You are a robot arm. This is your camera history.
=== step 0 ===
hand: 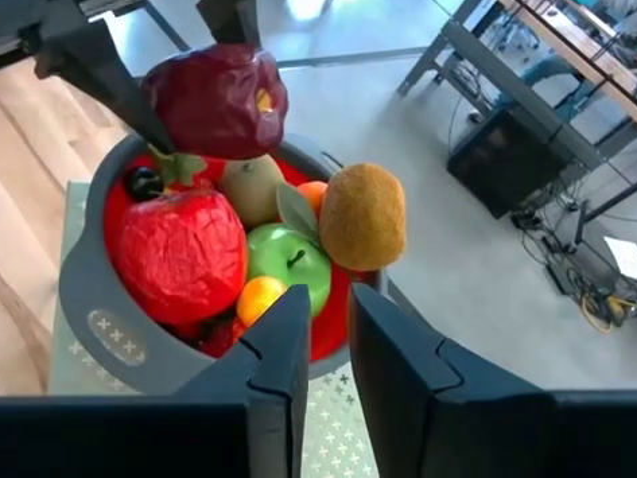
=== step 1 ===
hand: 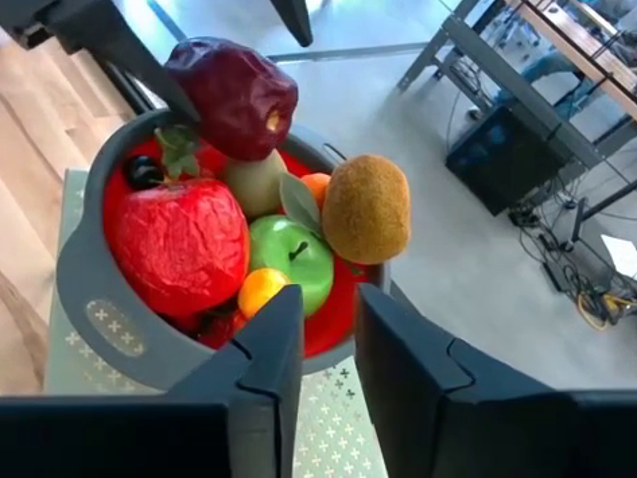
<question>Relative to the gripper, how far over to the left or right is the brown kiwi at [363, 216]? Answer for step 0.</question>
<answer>3.1 cm to the right</answer>
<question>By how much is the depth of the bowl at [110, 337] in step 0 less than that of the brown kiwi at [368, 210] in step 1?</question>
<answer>6.7 cm</answer>
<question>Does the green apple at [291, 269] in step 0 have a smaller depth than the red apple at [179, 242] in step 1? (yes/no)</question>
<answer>No</answer>
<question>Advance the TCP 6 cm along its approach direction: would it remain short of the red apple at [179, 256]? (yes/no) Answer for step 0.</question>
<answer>Yes</answer>
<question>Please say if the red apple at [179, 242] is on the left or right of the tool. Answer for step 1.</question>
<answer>Left</answer>
